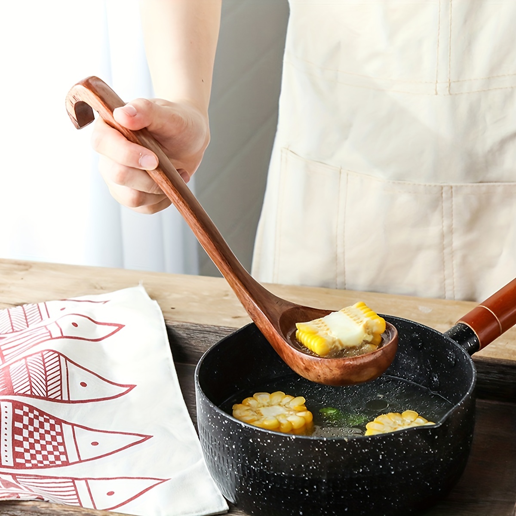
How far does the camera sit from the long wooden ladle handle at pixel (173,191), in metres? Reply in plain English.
The distance from the camera to the long wooden ladle handle at pixel (173,191) is 0.656 m.
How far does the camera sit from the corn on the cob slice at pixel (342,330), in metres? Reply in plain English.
The distance from the camera to the corn on the cob slice at pixel (342,330) is 0.619 m.
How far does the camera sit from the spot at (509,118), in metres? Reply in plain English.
The distance from the camera to the spot at (509,118) is 0.857 m.
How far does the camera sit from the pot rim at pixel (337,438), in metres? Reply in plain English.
The distance from the camera to the pot rim at pixel (337,438) is 0.519 m.
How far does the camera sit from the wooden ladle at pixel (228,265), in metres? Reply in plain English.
The distance from the camera to the wooden ladle at pixel (228,265) is 0.640 m.
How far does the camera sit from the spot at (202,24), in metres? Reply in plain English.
The distance from the camera to the spot at (202,24) is 0.858 m.
